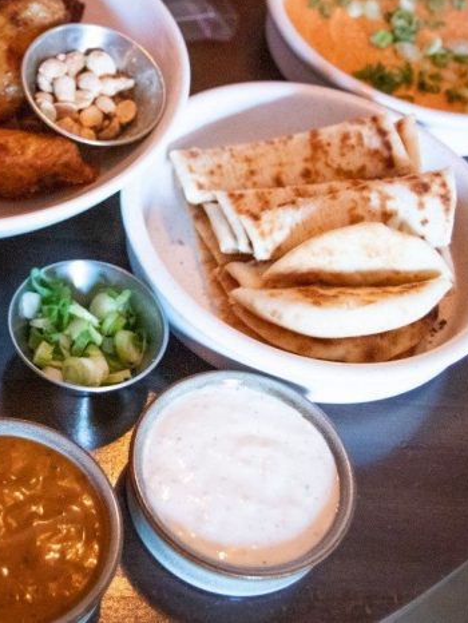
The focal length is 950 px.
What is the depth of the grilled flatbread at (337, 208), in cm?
42.2
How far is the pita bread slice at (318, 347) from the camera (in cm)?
38.3
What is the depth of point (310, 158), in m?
0.452
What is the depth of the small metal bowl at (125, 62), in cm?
45.2
